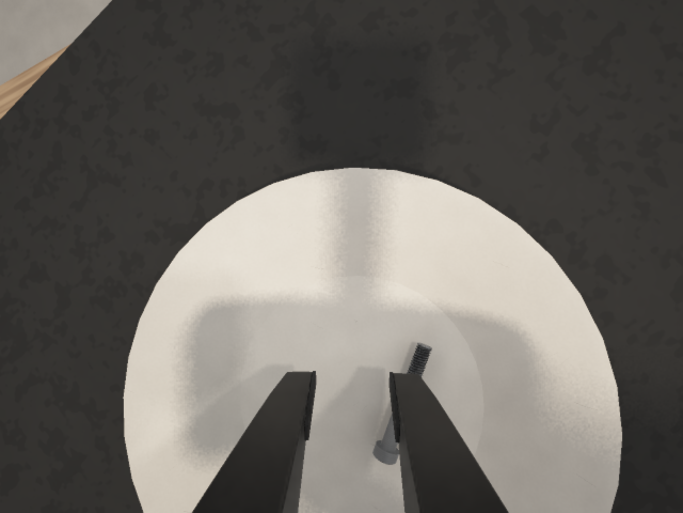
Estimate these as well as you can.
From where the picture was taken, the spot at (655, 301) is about 5 inches away.
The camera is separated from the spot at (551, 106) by 5 inches.
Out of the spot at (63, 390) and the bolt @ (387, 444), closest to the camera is the bolt @ (387, 444).
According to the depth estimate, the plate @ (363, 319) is 6 inches from the camera.
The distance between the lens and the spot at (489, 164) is 6 inches.
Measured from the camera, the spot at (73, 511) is 6 inches away.
